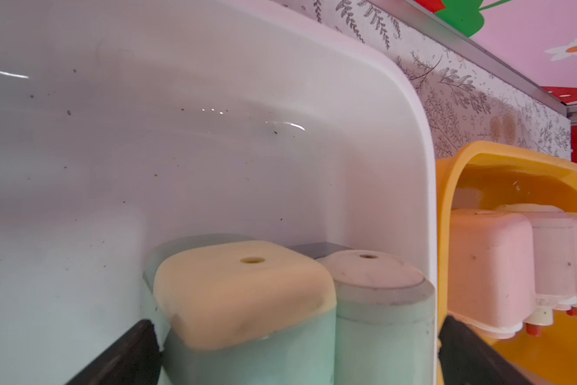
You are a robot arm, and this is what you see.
- Would you say the white tray at (181,112) is less than 30 cm from the gripper's fingertips? Answer yes or no.
- Yes.
